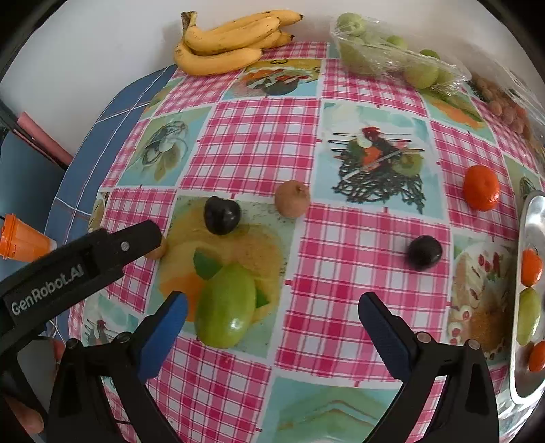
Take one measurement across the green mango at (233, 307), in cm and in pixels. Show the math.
Actual span ≈ 3.5 cm
Edge pixels: (199, 297), (254, 314)
Apparent span = √((254 - 199)² + (314 - 297)²) = 58 px
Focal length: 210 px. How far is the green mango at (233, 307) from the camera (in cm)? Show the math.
Distance from the camera = focal length · actual span / apparent span = 210 · 3.5 / 58 = 12.7 cm
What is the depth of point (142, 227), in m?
0.105
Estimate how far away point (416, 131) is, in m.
0.153
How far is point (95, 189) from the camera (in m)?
0.234
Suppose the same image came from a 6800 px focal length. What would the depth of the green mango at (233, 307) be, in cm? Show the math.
Distance from the camera = focal length · actual span / apparent span = 6800 · 3.5 / 58 = 410.3 cm
